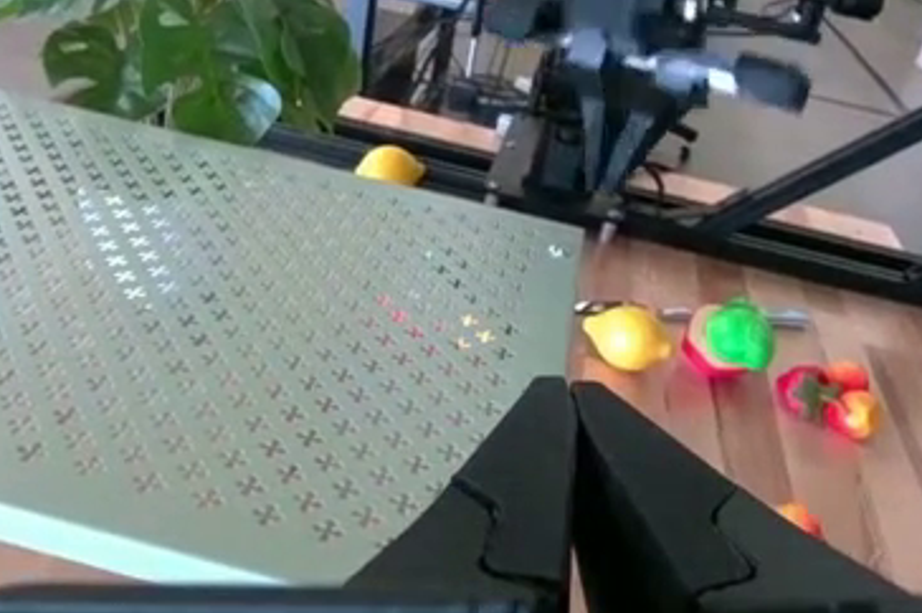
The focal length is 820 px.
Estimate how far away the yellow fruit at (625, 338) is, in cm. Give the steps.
True span: about 4.4 cm
Edges: (598, 351), (658, 324)
Apparent span = sqrt((658 - 598)^2 + (351 - 324)^2) = 66 px
Distance from the camera = focal length * true span / apparent span = 820 * 4.4 / 66 = 54.7 cm
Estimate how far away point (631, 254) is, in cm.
71.3
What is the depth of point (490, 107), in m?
2.603
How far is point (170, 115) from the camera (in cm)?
40.0
